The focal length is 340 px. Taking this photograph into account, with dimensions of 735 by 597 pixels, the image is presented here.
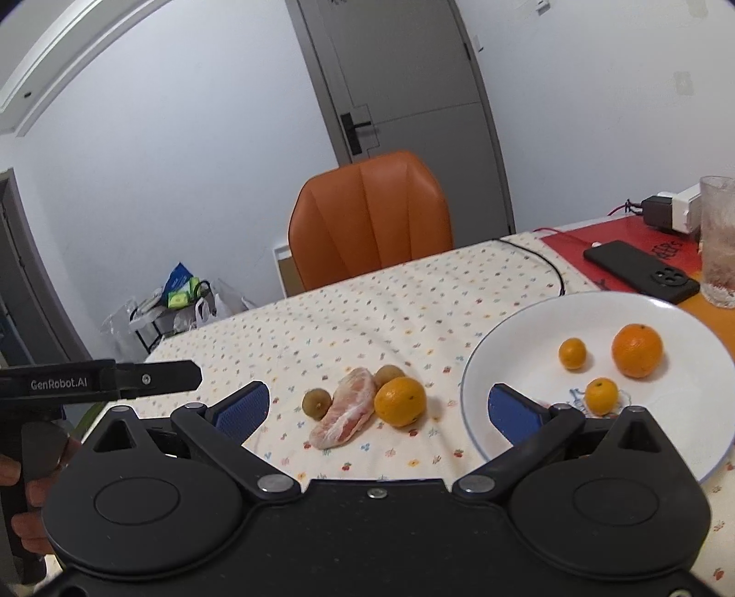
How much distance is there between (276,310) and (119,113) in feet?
6.964

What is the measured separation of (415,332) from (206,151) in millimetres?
1874

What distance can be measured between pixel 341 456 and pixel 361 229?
33.43 inches

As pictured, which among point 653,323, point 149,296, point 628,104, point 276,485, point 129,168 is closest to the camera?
point 276,485

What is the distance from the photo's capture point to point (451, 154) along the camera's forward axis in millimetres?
1729

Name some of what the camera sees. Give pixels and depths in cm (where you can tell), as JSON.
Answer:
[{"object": "black phone", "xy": [641, 271], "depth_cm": 31.4}, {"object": "frosted glass", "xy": [718, 239]}, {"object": "peeled pomelo wedge", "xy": [345, 416], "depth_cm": 26.3}, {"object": "white plate", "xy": [487, 368], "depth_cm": 24.3}, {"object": "orange", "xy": [400, 401], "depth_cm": 24.3}]

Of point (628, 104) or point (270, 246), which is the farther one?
point (270, 246)

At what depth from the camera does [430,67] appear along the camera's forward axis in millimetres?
1506

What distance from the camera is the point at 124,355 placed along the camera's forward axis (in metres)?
2.108

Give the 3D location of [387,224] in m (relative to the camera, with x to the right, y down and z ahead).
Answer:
(0.028, -0.233, 1.002)

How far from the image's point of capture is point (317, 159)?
5.677 ft

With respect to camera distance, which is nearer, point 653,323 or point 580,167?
point 653,323

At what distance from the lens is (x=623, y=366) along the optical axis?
20.3 cm

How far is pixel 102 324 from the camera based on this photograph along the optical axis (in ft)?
6.829

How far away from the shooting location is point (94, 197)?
1.675 meters

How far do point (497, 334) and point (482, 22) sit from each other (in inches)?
66.64

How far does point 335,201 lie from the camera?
100.1 centimetres

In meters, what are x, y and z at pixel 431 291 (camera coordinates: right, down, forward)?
(0.071, -0.015, 0.448)
